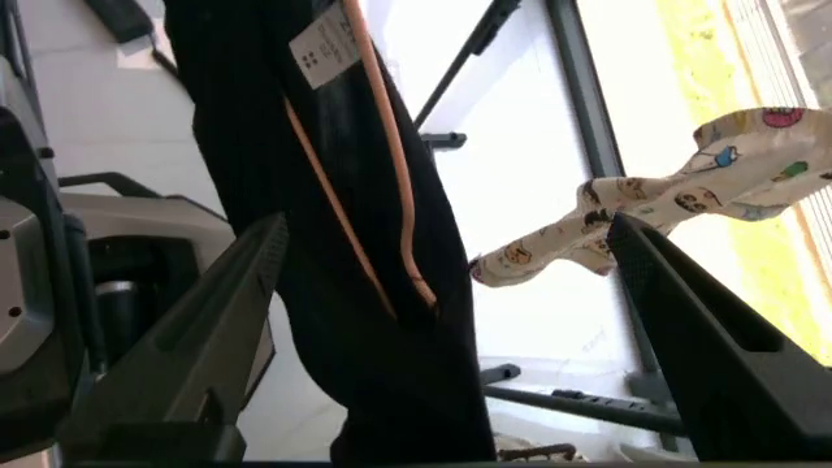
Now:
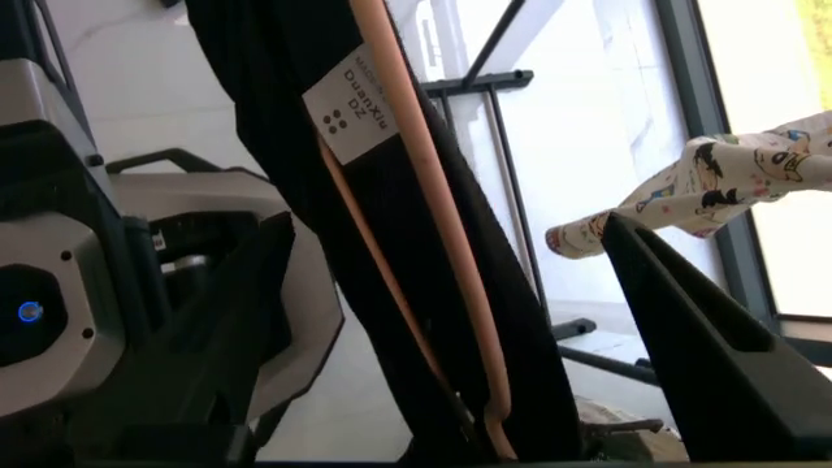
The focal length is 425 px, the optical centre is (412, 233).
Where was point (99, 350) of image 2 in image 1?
[24, 331]
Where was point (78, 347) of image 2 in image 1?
[5, 324]
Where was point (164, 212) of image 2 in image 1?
[96, 232]
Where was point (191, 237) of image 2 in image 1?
[120, 261]
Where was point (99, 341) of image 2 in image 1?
[26, 322]
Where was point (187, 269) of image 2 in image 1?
[111, 293]
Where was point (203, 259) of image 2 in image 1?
[129, 285]
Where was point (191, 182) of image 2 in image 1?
[127, 206]
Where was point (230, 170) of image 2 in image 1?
[170, 198]
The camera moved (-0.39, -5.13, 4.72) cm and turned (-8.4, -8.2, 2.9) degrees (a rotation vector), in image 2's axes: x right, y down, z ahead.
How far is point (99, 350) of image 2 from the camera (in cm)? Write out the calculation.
In image 1: (24, 331)
Lens distortion: small
Corrected for the turn = (24, 331) rotated by (8.4, 8.2, -2.9) degrees = (134, 276)
Disparity in y = 276 - 350 = -74 px
Pixels from centre = 276 - 233 = 43 px
Depth = (focal length * move down - pixels from centre * move ahead) / disparity = (425 * (-5.13) - 43 * 4.72) / (-74) = (-2180.25 - 202.96) / (-74) = -2383.21 / (-74) = 32.2 cm
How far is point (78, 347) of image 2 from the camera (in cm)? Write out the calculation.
In image 1: (5, 324)
Lens distortion: small
Corrected for the turn = (5, 324) rotated by (8.4, 8.2, -2.9) degrees = (118, 270)
Disparity in y = 270 - 347 = -77 px
Pixels from centre = 270 - 233 = 37 px
Depth = (focal length * move down - pixels from centre * move ahead) / disparity = (425 * (-5.13) - 37 * 4.72) / (-77) = (-2180.25 - 174.64) / (-77) = -2354.89 / (-77) = 30.6 cm
